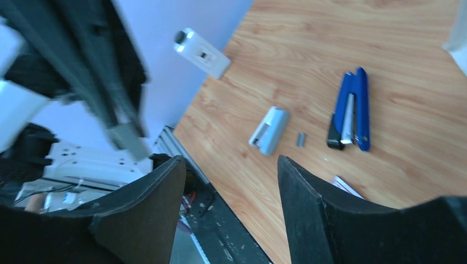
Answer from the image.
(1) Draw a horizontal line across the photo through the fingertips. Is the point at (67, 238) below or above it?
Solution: Below
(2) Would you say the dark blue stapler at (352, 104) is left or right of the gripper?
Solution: Right
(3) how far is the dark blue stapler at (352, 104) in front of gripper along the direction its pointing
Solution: Approx. 0.217 metres
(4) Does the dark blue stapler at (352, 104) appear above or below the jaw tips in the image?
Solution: Above
